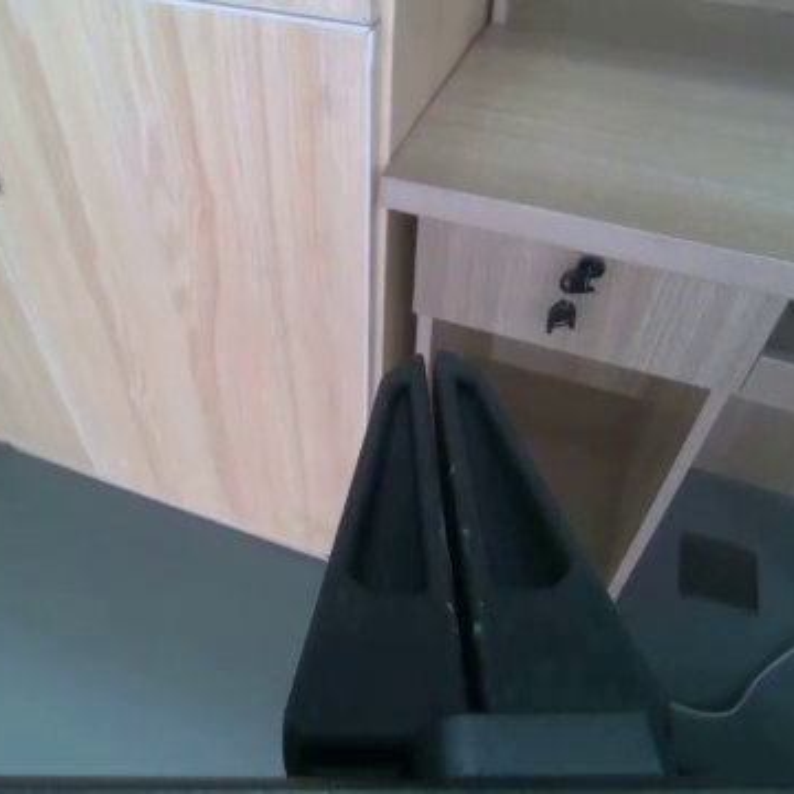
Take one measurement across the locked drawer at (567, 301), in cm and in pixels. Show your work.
Actual span ≈ 25.7 cm
Edge pixels: (417, 266), (758, 346)
Span in the image = √((758 − 417)² + (346 − 266)²) = 350 px
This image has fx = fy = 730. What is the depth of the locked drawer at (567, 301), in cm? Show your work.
Distance from the camera = focal length × actual span ÷ span in the image = 730 × 25.7 ÷ 350 = 53.6 cm
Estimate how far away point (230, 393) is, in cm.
75.2
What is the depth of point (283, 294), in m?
0.625
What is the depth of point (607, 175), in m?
0.523
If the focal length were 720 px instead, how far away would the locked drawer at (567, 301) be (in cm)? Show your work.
Distance from the camera = focal length × actual span ÷ span in the image = 720 × 25.7 ÷ 350 = 52.9 cm
